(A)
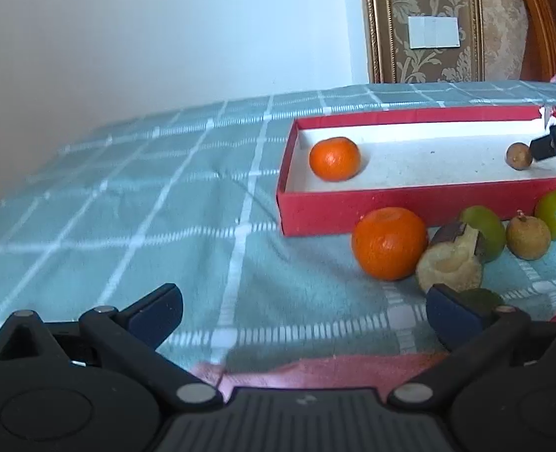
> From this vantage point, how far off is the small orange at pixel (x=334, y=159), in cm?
Roughly 30.0 cm.
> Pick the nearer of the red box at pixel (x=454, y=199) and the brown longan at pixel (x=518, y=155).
The red box.
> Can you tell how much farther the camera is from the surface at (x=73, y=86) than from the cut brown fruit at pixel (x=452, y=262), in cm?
Roughly 61.5 cm.
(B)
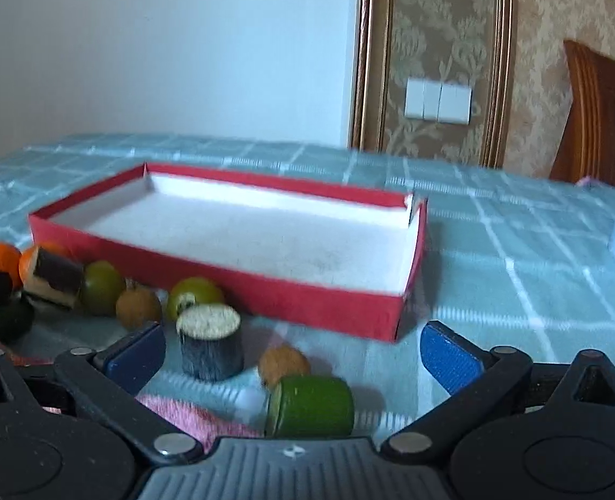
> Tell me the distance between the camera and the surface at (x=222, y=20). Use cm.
Roughly 84.6 cm.
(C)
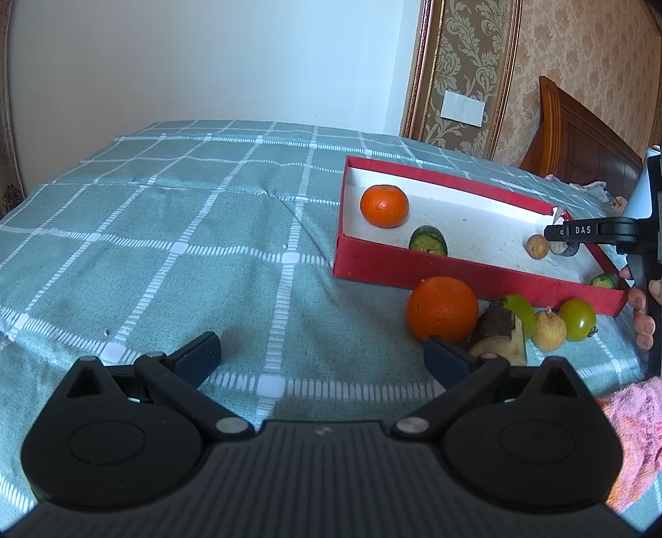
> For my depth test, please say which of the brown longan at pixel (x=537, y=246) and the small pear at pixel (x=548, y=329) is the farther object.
The brown longan.
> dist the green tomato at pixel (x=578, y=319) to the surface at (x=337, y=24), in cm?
Roughly 87.0 cm.
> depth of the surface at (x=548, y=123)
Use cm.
Roughly 85.6 cm.
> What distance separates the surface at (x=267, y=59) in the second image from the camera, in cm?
Roughly 89.8 cm.
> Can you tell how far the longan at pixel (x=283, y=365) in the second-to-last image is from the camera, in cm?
Roughly 18.7 cm.
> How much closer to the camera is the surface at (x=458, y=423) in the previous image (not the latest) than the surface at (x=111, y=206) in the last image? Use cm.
19.4 cm.
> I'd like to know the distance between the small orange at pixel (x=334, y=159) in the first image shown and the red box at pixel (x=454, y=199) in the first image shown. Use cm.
Roughly 11.1 cm.
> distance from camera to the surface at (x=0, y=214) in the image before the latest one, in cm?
Roughly 36.6 cm.
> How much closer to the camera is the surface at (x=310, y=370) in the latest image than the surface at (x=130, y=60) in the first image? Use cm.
64.2 cm.
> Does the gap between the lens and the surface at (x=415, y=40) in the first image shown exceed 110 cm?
No.
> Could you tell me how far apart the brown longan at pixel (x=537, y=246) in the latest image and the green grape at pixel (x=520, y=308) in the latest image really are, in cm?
Roughly 14.6 cm.
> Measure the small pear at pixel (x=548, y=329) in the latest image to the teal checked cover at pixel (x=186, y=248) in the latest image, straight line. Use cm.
Roughly 26.8 cm.
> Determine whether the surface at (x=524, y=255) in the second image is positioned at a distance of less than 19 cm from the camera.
No.
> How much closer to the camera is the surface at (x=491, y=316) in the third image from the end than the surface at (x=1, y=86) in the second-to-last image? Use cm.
74.8 cm.
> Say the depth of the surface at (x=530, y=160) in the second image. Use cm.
Roughly 101.8 cm.
